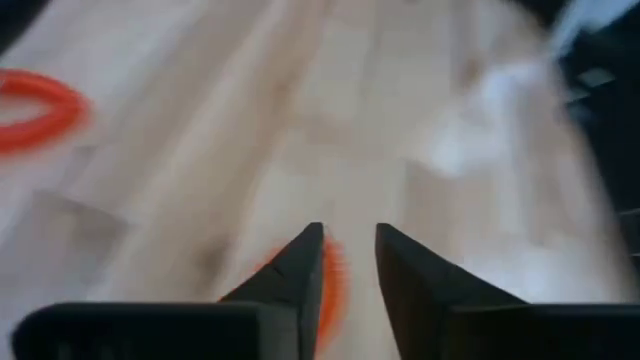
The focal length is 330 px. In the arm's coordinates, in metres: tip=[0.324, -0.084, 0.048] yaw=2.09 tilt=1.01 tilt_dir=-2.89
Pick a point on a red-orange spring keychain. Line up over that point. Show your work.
Red-orange spring keychain: pixel (30, 134)
Going straight down, the gripper lands at: (296, 289)
Offset right in the image ~ -0.124 m
Offset up in the image ~ 0.048 m
Image right, in the arm's axes = (cos(yaw), sin(yaw)) = (cos(2.09), sin(2.09)) = (-0.496, 0.868)
Image up, in the arm's axes = (-sin(yaw), cos(yaw)) = (-0.868, -0.496)
Move = offset right * image right + offset up * image up = -0.124 * (-0.496, 0.868) + 0.048 * (-0.868, -0.496) = (0.020, -0.131) m
Target = tip + move = (0.324, -0.084) + (0.020, -0.131) = (0.344, -0.215) m
Distance to move = sqrt(0.020**2 + (-0.131)**2) = 0.133 m
Lined up to begin with (within 0.02 m)? 0.133 >= 0.02, so no
